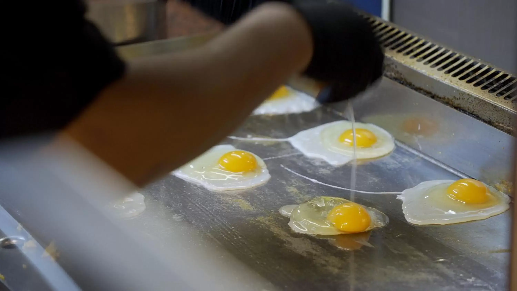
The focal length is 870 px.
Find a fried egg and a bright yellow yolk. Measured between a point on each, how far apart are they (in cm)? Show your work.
Fried egg: at (452, 201), depth ≈ 83.3 cm
Bright yellow yolk: at (349, 217), depth ≈ 79.1 cm
Gap in the image plane ≈ 10.3 cm
Depth gap = 83.3 − 79.1 = 4.2 cm
Distance = √(gap in the image plane² + depth gap²) = √(10.3² + 4.2²) = 11.1 cm
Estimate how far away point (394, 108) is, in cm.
96.8
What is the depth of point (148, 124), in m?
0.565
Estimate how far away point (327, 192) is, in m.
0.860
